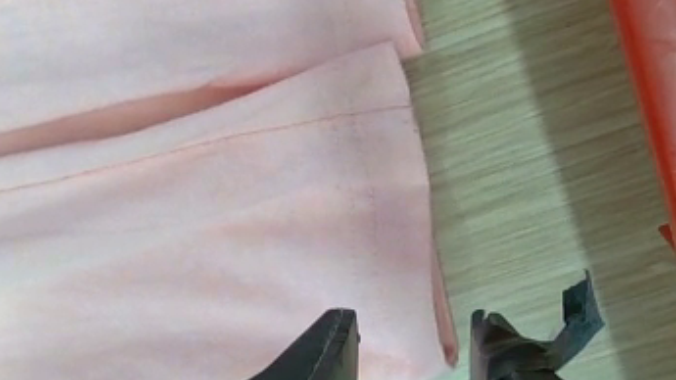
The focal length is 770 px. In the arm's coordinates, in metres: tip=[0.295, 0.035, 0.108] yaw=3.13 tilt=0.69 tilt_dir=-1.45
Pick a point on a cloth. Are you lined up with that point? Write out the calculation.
Cloth: pixel (140, 269)
Spot straight below the gripper: (447, 237)
Gap right in the picture ~ -0.101 m
Gap up in the picture ~ -0.013 m
Picture right, in the arm's axes = (cos(yaw), sin(yaw)) = (cos(3.13), sin(3.13)) = (-1.000, 0.012)
Picture up, in the arm's axes = (-sin(yaw), cos(yaw)) = (-0.012, -1.000)
Move = gap right * picture right + gap up * picture up = -0.101 * (-1.000, 0.012) + (-0.013) * (-0.012, -1.000) = (0.101, 0.012) m
New position = tip + move = (0.295, 0.035) + (0.101, 0.012) = (0.396, 0.047) m
Length of the move = sqrt(0.101**2 + 0.012**2) = 0.102 m
Lined up (within 0.02 m)? 0.102 >= 0.02, so no
